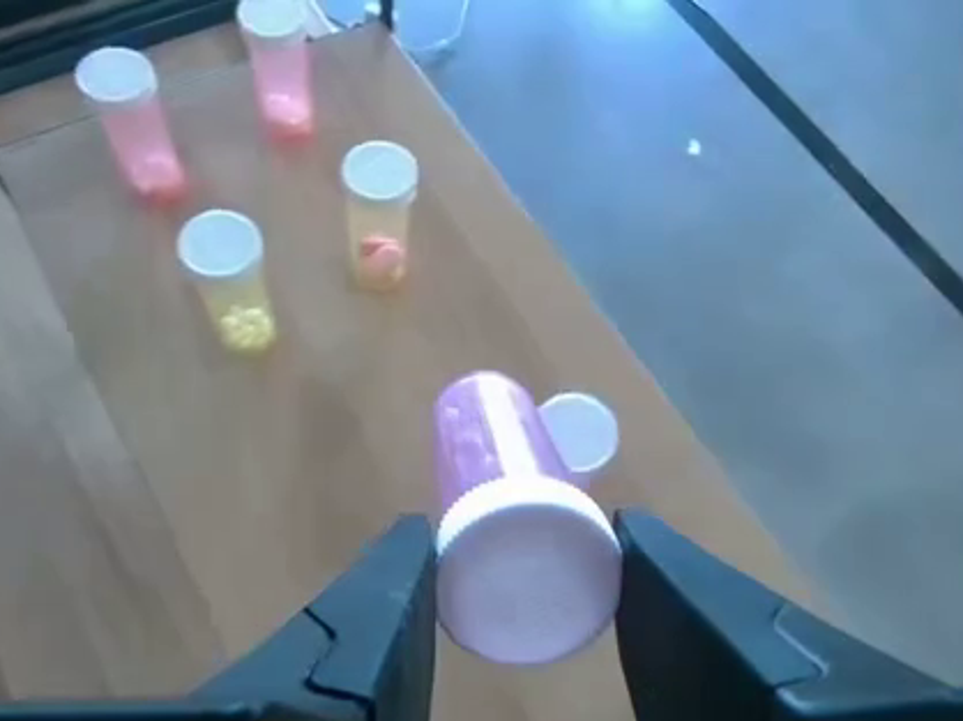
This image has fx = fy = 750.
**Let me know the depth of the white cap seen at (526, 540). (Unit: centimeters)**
The white cap seen at (526, 540) sits about 9.6 cm away.

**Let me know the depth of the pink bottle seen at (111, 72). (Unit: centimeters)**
27.8 cm, roughly.

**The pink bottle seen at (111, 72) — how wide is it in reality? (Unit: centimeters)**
Something like 2.3 cm.

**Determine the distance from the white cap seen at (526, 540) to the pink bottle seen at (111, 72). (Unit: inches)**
Approximately 10.6 in.

